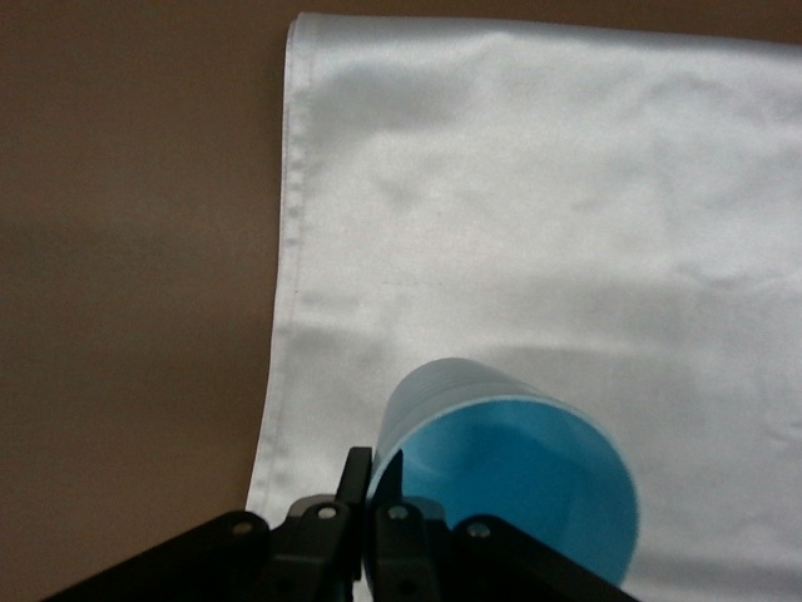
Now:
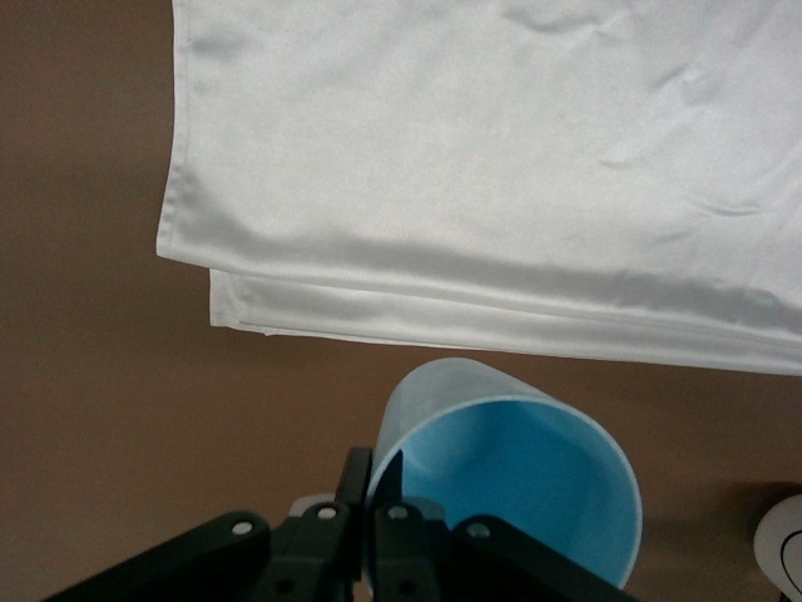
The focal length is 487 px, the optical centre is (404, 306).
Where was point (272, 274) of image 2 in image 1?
hidden
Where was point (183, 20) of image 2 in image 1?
[290, 269]
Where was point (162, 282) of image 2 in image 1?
hidden
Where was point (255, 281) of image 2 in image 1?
hidden
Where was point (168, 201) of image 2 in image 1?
[255, 480]
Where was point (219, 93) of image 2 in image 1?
[328, 351]
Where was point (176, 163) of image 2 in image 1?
[266, 431]
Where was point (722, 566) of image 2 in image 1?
out of view
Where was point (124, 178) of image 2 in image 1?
[197, 446]
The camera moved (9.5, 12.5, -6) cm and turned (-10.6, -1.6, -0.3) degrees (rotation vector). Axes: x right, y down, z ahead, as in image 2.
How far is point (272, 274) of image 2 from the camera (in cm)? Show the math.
In image 1: hidden, so can't triangulate
Depth ~ 36.8 cm
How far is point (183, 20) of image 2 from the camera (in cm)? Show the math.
In image 1: (290, 269)
Lens distortion: small
With the camera's turn undone = (290, 269) rotated by (10.6, 1.6, 0.3) degrees = (301, 176)
Disparity in y = 176 - 20 = 156 px
Pixels from centre = 176 - 306 = -130 px
Depth = (focal length * move down - pixels from centre * move ahead) / disparity = (487 * 12.5 - (-130) * (-6)) / 156 = (6087.5 - 780) / 156 = 5307.5 / 156 = 34.0 cm
